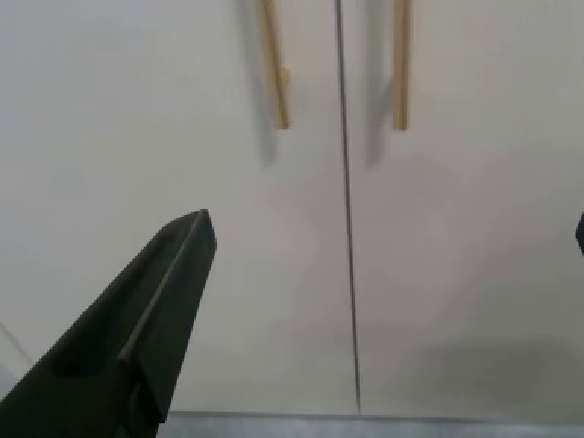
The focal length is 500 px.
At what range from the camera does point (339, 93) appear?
0.337 metres

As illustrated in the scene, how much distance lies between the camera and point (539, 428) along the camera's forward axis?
726mm

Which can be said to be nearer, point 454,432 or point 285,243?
point 285,243

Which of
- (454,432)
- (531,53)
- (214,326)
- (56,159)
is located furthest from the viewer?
(454,432)

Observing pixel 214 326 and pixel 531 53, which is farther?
pixel 214 326

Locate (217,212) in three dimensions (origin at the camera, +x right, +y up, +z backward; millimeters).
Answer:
(-59, 5, -419)

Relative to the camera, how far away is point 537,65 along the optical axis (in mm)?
305

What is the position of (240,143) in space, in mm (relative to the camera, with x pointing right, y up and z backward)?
(-36, 55, -372)

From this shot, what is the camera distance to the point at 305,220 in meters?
0.416

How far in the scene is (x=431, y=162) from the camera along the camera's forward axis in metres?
0.364

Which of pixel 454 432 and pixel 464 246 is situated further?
pixel 454 432

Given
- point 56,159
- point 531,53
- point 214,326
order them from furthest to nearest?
point 214,326
point 56,159
point 531,53

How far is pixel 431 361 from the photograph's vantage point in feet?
1.780

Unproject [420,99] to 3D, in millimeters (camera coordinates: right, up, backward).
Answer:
(88, 82, -331)

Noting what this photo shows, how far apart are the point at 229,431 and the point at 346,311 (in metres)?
0.428

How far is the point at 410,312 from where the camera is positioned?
48.5cm

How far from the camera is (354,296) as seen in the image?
1.568 ft

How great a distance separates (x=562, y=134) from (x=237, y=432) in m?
0.678

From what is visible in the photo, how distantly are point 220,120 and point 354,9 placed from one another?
0.120m

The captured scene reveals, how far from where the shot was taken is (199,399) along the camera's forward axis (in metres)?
0.638

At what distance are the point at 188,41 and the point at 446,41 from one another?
0.530 feet

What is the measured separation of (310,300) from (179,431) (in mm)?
457

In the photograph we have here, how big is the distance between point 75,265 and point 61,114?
16.2 centimetres
